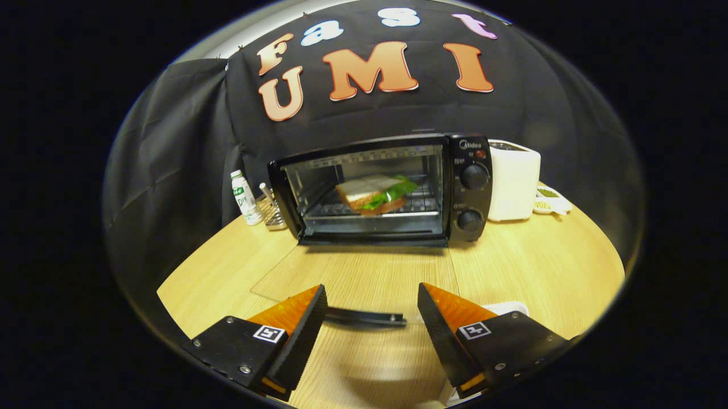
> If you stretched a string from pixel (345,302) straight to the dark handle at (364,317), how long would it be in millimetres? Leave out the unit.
59
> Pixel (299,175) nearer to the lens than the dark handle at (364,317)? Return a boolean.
False
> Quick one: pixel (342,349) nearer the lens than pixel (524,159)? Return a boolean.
True
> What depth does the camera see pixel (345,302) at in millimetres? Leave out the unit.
204
